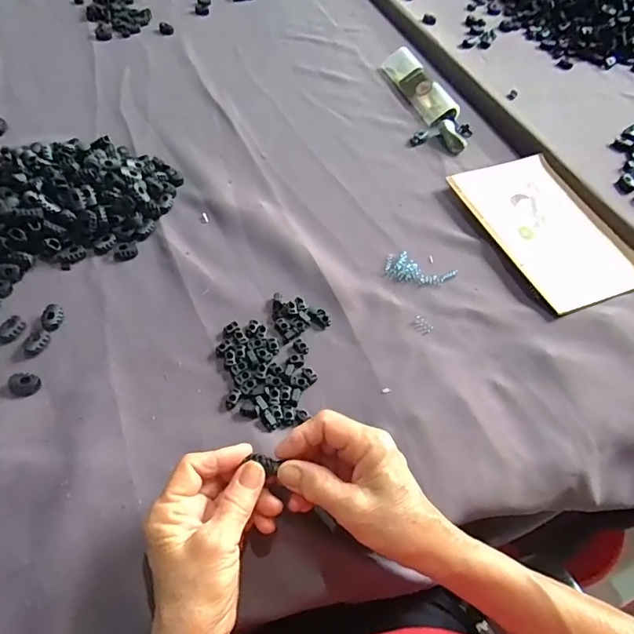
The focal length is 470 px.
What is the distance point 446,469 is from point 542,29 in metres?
0.788

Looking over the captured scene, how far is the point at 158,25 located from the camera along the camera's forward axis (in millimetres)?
722

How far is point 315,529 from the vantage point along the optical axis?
0.329 m

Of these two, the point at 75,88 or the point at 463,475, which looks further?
the point at 75,88

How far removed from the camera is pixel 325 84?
679 mm

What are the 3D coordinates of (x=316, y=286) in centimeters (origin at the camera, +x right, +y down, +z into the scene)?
(0.0, -3.0, 45.8)

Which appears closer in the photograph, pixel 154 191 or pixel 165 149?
pixel 154 191

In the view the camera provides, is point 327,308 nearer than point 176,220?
Yes

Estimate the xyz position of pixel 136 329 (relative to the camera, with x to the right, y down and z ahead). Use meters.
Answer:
(-0.161, 0.011, 0.419)

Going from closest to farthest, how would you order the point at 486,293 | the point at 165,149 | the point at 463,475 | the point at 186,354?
the point at 463,475, the point at 186,354, the point at 486,293, the point at 165,149

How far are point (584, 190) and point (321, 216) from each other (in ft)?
1.054

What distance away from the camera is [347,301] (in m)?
0.455

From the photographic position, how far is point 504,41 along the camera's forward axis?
759mm

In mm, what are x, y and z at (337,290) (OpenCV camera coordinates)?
(20, -26, 460)

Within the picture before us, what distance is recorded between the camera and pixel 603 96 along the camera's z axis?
0.707m

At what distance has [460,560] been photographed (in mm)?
285

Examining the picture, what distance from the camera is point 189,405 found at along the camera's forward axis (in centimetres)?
38.3

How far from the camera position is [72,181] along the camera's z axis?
1.539 feet

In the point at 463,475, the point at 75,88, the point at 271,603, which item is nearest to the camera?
the point at 271,603

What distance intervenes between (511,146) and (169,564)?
24.54 inches

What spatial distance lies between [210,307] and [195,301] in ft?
0.053

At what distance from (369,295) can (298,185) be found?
17.4cm

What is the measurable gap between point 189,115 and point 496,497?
1.834 feet
